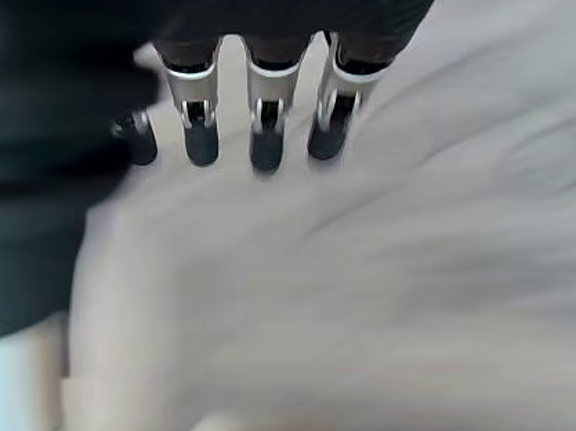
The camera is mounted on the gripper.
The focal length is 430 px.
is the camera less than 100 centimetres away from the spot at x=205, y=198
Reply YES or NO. YES.
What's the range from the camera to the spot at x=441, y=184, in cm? ~69.8 centimetres.
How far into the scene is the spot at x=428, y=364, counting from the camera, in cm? ~63.7 centimetres.
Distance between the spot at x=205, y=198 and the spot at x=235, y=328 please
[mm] ~250 millimetres.
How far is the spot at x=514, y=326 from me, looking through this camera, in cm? ~63.3 centimetres.
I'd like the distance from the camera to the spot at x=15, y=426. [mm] ~93 millimetres.
